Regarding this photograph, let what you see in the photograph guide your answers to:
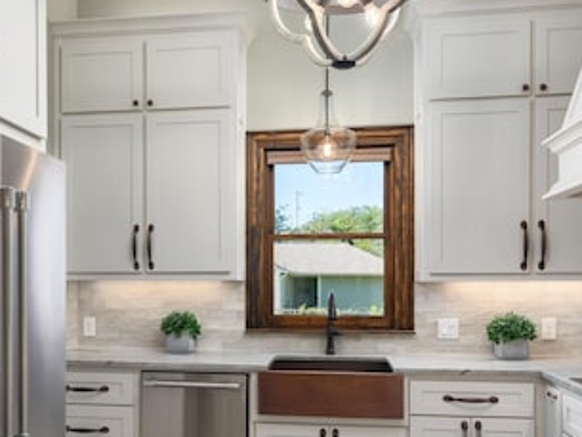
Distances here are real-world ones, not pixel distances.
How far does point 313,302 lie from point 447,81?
1.40 metres

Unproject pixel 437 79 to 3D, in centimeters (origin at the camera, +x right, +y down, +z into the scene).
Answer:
(74, -70, 368)

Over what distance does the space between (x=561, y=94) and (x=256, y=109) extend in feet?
5.23

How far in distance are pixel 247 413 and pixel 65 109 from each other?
194cm

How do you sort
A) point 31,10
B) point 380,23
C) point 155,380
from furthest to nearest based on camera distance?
1. point 155,380
2. point 31,10
3. point 380,23

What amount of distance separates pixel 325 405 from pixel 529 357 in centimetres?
124

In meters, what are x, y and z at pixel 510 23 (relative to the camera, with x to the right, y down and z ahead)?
(1.08, -0.96, 3.67)

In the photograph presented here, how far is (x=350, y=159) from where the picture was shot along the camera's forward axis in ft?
12.3

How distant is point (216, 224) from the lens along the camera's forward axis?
12.0 ft

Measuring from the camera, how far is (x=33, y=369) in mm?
1799

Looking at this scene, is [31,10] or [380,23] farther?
[31,10]

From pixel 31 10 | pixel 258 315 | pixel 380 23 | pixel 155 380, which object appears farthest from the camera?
pixel 258 315

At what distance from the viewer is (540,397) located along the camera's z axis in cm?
327

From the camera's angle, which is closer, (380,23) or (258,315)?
(380,23)

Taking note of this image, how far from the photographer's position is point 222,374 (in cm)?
332

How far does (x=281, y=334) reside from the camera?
3906 mm

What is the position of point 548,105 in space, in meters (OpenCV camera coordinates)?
(1.27, -0.55, 3.63)

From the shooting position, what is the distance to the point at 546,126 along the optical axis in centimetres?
363

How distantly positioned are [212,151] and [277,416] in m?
1.44

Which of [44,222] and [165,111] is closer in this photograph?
[44,222]

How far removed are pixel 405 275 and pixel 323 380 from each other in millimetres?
940

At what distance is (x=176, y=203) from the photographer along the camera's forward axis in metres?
3.67

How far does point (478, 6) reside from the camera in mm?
3672
